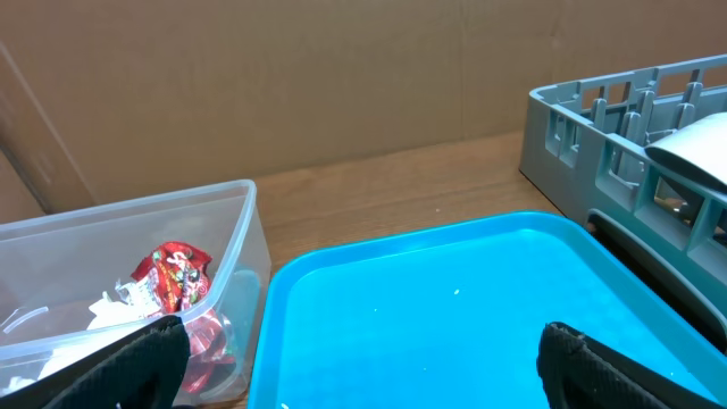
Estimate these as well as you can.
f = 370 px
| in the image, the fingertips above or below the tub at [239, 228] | below |
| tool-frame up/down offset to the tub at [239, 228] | down 0.072 m |
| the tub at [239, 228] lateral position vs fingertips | left 0.098 m |
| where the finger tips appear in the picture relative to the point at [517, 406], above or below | above |
